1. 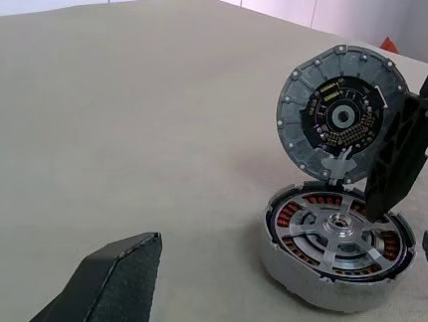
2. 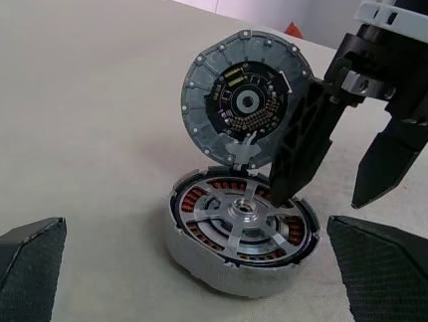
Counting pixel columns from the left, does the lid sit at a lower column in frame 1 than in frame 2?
No.
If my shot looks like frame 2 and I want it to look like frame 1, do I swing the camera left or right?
Left.
